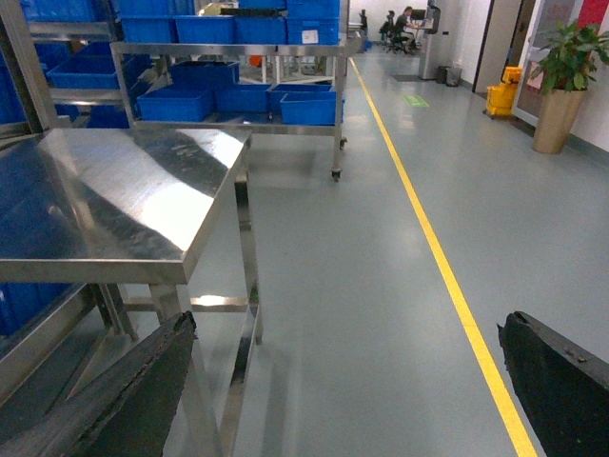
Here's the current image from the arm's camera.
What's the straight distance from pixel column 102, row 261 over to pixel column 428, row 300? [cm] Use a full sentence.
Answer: The segment joining pixel column 102, row 261 and pixel column 428, row 300 has a length of 138 centimetres.
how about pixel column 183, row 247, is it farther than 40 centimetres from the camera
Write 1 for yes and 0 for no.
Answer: 1
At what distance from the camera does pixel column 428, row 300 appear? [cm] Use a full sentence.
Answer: Along the camera's viewing axis, pixel column 428, row 300 is 162 centimetres out.
